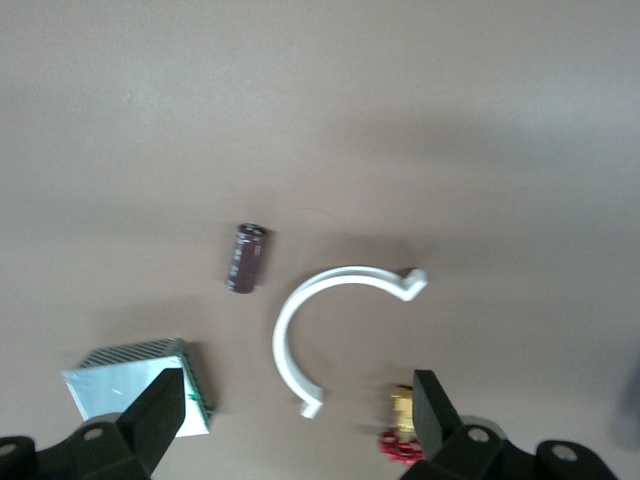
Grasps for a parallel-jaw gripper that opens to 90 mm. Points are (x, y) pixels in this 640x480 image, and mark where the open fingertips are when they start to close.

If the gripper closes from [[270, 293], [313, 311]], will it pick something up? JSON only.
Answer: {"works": true}

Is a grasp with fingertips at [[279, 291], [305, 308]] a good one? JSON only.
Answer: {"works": true}

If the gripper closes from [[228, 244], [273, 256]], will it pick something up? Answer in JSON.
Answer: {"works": true}

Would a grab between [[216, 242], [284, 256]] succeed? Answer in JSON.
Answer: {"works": true}

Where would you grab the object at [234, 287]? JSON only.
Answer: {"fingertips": [[226, 251], [272, 262]]}

